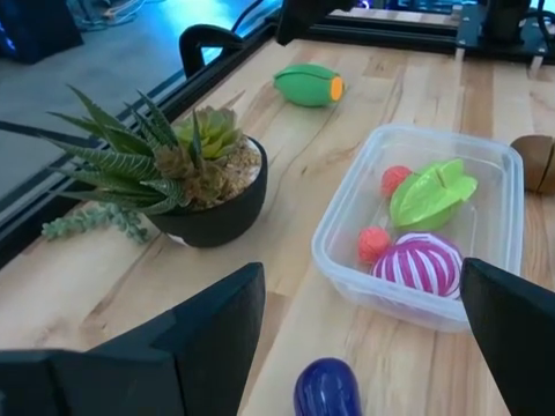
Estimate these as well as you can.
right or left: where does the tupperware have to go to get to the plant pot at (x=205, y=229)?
left
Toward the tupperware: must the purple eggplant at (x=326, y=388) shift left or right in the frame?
right
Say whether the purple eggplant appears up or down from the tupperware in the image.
down
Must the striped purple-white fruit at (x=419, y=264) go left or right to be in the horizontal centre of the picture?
left
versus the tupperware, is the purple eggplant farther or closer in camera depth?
closer
